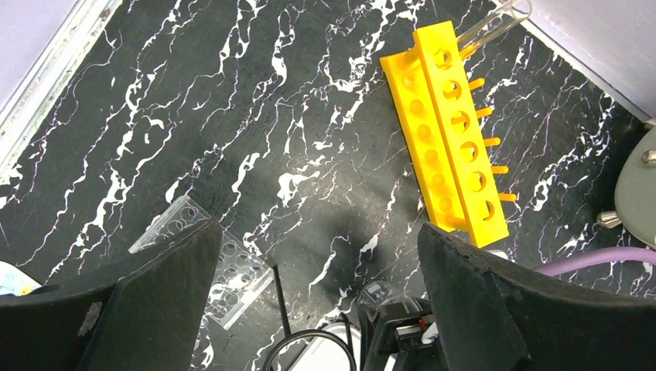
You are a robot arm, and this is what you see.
Input: For the log: distance between the spot at pixel x=494, y=321 and the spot at pixel x=292, y=304?
[A] 48.9 cm
[B] 34.4 cm
[C] 24.2 cm
Output: [B] 34.4 cm
Input: What's the range from the camera to the spot at pixel x=152, y=340?
[A] 25.4 cm
[B] 18.1 cm
[C] 9.2 cm
[D] 12.9 cm
Output: [C] 9.2 cm
Input: Quick one: the spot at pixel x=514, y=268 nearer the lens than the spot at pixel x=388, y=294?
[A] Yes
[B] No
Output: [A] Yes
Input: Which has the larger depth value, the spot at pixel x=445, y=190 or the spot at pixel x=494, y=321?
[A] the spot at pixel x=445, y=190
[B] the spot at pixel x=494, y=321
Output: [A] the spot at pixel x=445, y=190
Input: Range to the spot at pixel x=292, y=304?
[A] 21.9 cm
[B] 40.2 cm
[C] 6.5 cm
[D] 11.9 cm
Output: [B] 40.2 cm
